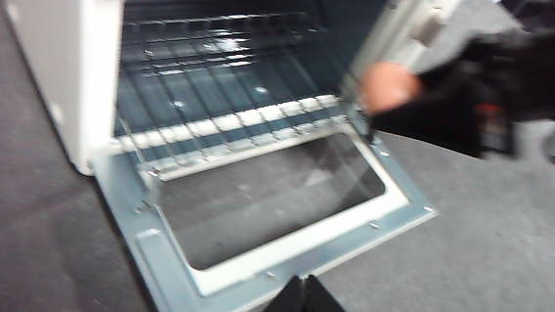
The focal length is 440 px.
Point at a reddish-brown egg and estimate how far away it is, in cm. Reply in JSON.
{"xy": [378, 96], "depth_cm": 38.5}
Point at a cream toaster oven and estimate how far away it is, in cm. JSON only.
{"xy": [195, 69], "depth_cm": 48.5}
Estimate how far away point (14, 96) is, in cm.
41.0
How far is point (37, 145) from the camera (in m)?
0.390
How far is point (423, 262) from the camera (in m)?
0.476
